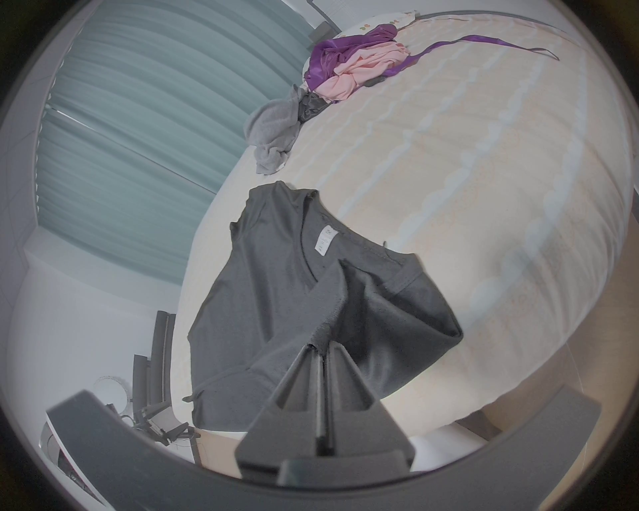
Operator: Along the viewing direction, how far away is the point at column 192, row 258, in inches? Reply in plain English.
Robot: The depth of the point at column 192, row 258 is 38.1 in.
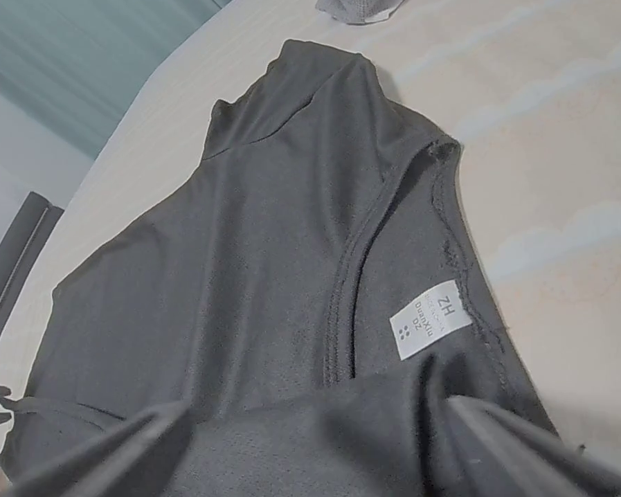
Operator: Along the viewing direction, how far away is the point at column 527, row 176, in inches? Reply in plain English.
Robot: The depth of the point at column 527, row 176 is 5.3 in.
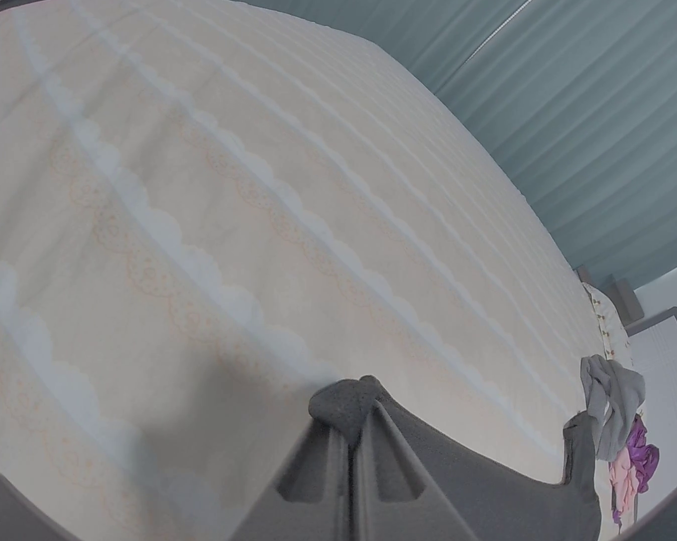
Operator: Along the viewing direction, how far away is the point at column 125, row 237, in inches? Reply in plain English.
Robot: The depth of the point at column 125, row 237 is 4.0 in.
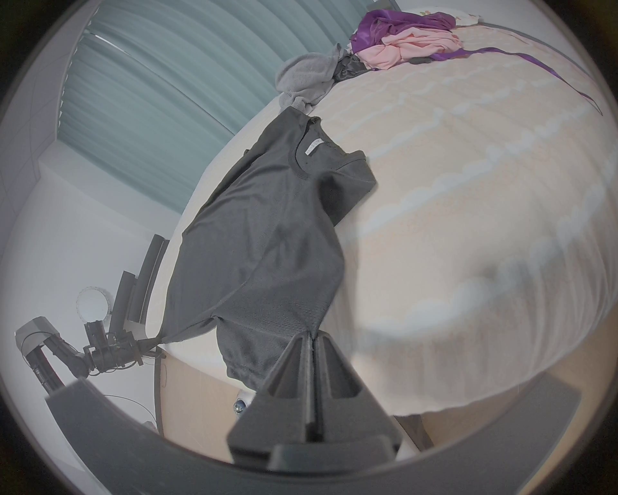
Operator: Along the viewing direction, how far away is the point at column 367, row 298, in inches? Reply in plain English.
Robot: The depth of the point at column 367, row 298 is 4.1 in.
